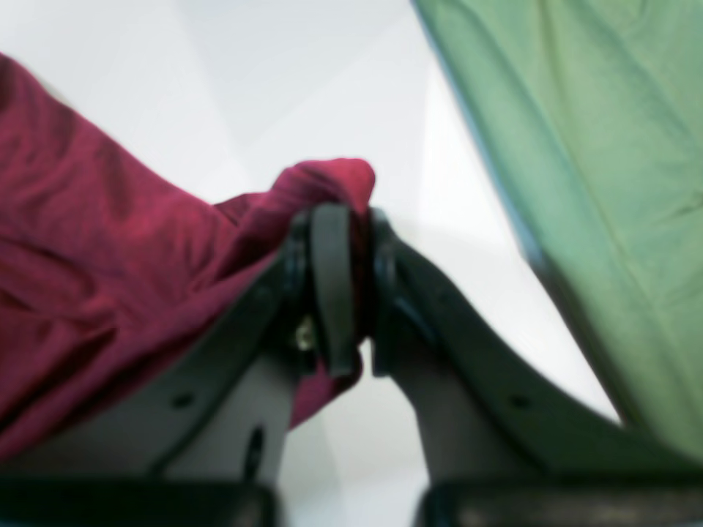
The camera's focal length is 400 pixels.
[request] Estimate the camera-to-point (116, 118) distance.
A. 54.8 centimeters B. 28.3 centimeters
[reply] B. 28.3 centimeters
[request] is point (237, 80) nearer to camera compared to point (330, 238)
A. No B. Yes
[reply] A. No
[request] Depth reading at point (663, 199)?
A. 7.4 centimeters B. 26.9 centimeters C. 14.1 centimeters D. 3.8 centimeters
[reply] B. 26.9 centimeters
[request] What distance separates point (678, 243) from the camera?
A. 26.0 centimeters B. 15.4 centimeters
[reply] A. 26.0 centimeters
